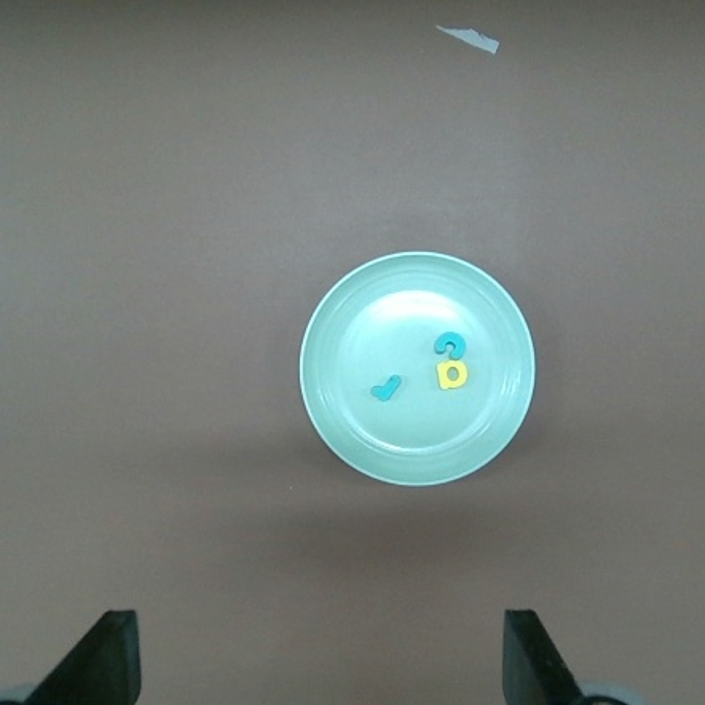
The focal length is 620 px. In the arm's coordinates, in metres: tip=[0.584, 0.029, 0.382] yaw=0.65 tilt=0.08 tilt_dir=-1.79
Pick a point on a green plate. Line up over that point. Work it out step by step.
Green plate: pixel (412, 413)
Where the gripper would land: (377, 399)
Error right in the image ≈ 0.030 m
Error up in the image ≈ -0.013 m
Image right, in the arm's axes = (cos(yaw), sin(yaw)) = (cos(0.65), sin(0.65)) = (0.796, 0.605)
Image up, in the arm's axes = (-sin(yaw), cos(yaw)) = (-0.605, 0.796)
Move = error right · image right + error up · image up = 0.030 · (0.796, 0.605) + (-0.013) · (-0.605, 0.796) = (0.032, 0.008) m
Goal = tip + move = (0.584, 0.029) + (0.032, 0.008) = (0.616, 0.037) m
Distance to move = √(0.032² + 0.008²) = 0.033 m
Lined up before moving (within 0.02 m)? 0.033 ≥ 0.02, so no
